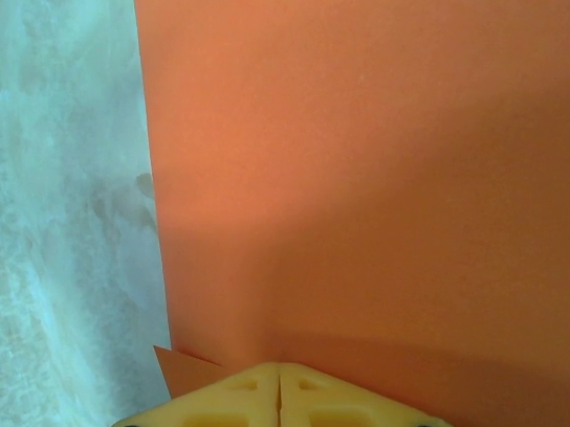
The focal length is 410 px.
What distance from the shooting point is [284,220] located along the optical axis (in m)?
0.086

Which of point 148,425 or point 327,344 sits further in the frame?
point 327,344

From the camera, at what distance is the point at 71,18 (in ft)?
0.453

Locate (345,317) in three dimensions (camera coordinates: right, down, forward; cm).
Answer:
(1.2, 2.0, 7.9)

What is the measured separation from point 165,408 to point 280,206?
4.4 cm

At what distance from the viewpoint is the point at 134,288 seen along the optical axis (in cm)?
13.8

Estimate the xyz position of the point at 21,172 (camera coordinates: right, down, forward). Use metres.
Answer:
(-0.130, -0.020, 0.201)

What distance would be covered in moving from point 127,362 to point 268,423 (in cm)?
10.9

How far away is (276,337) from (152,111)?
0.227 feet

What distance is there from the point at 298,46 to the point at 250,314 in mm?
60

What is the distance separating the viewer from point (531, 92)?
0.177 feet

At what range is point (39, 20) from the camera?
15.6cm

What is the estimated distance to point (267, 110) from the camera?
0.086 metres

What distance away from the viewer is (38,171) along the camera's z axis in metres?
0.184

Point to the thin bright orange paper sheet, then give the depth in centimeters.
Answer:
[385, 160], 6.9 centimeters

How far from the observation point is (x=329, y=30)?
0.073m

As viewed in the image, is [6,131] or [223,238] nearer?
[223,238]

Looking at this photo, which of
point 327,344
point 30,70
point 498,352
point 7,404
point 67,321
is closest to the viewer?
point 498,352
